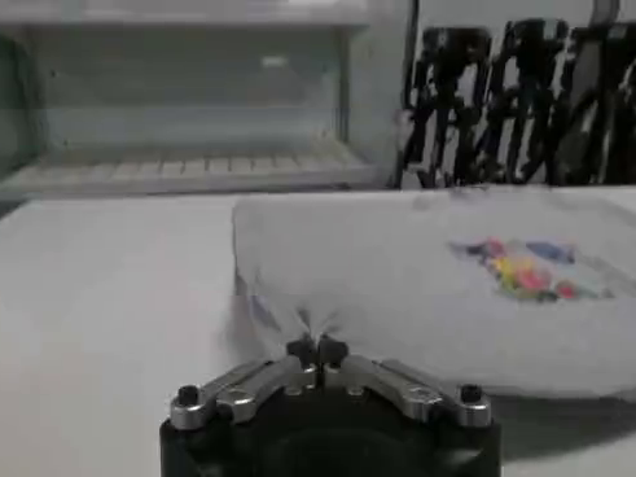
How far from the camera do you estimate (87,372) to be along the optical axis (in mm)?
311

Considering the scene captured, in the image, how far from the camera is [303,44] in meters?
1.313

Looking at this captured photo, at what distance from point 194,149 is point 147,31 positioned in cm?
36.3

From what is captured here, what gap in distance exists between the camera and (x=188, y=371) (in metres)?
0.317

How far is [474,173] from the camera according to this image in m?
1.252

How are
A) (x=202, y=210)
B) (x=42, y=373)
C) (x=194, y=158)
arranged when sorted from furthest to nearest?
(x=194, y=158) → (x=202, y=210) → (x=42, y=373)

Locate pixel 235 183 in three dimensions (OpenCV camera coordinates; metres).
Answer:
(-0.204, -0.134, 1.032)

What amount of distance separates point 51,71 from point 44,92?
6.4 centimetres

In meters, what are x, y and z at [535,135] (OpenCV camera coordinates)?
(0.703, -0.334, 1.435)

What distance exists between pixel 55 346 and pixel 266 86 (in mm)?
1149

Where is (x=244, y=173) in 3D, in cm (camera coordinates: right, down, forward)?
(-18.3, -16.0, 104.1)

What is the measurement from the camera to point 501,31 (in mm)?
1677

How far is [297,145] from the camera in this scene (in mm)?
1298

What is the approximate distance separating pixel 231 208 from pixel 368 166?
546 millimetres

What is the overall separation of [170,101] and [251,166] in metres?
0.413

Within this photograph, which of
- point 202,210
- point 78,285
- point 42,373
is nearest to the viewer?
point 42,373

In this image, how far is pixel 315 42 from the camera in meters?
1.318

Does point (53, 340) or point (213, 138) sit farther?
point (213, 138)

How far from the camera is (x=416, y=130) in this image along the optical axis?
4.473ft

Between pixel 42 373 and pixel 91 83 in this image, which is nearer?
pixel 42 373

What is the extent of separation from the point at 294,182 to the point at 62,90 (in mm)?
776

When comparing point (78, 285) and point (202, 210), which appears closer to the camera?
point (78, 285)

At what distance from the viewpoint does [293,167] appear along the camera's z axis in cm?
111.2
